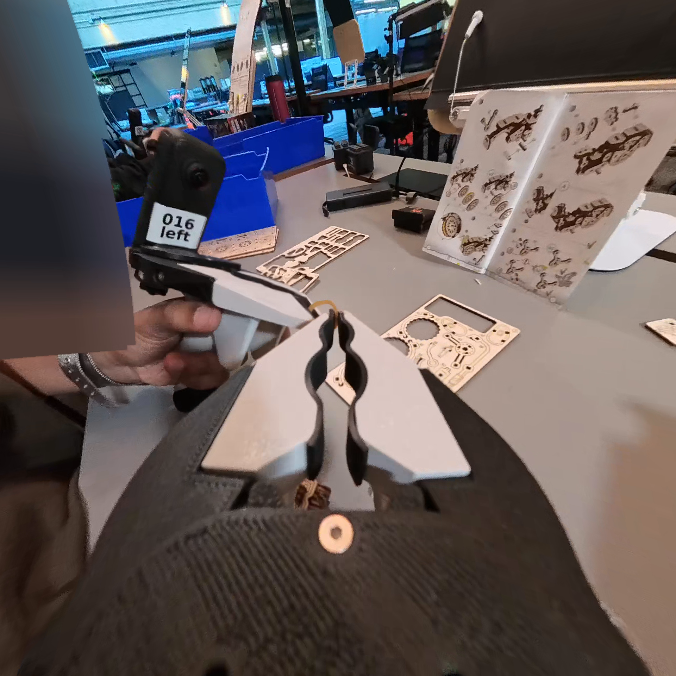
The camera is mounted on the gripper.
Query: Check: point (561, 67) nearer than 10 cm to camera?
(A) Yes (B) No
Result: (B) No
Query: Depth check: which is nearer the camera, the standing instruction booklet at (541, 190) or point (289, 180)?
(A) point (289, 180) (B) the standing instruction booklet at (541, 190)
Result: (B) the standing instruction booklet at (541, 190)
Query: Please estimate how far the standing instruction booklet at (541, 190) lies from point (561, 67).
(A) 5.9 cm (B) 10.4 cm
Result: (B) 10.4 cm
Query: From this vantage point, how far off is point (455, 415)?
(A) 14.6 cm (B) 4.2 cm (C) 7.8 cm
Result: (C) 7.8 cm
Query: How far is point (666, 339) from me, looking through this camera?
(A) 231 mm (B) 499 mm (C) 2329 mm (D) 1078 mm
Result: (A) 231 mm
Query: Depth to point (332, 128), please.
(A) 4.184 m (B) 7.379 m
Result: (A) 4.184 m
